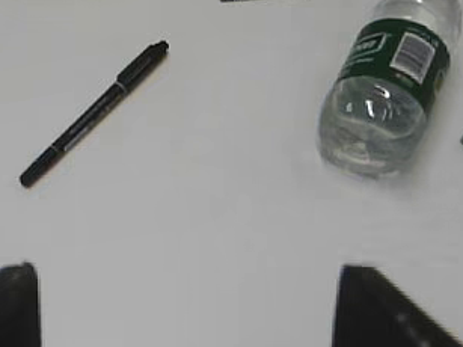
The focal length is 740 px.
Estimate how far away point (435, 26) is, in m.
0.451
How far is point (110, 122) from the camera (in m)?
0.478
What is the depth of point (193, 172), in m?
0.453
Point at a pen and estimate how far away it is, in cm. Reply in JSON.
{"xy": [144, 64], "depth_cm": 49.7}
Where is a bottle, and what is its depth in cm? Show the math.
Pixel: (382, 97)
Opposite edges: (353, 46), (438, 88)
Span in the image = √((438 − 353)² + (88 − 46)²) = 95 px
Physical span ≈ 5.5 cm
Depth = focal length × physical span / span in the image = 740 × 5.5 / 95 = 42.8 cm
